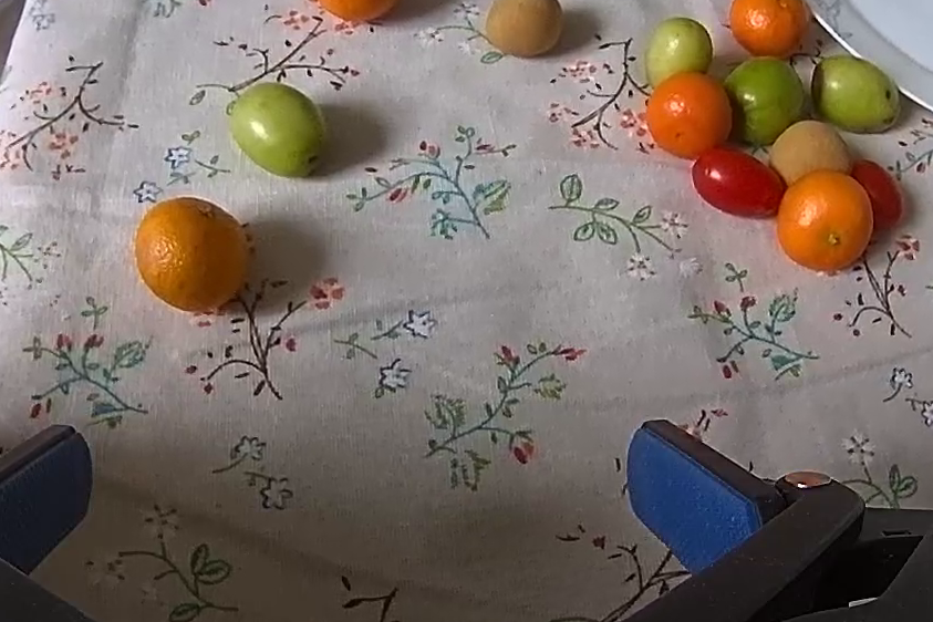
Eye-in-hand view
If the photo is cropped starting at the upper edge, would the green fruit seen at (277, 124) be removed before the orange seen at (190, 249)?
a. no
b. yes
b

Which of the orange seen at (190, 249) or the green fruit seen at (277, 124) has the larger y coordinate if y increases downward in the image?
a. the green fruit
b. the orange
b

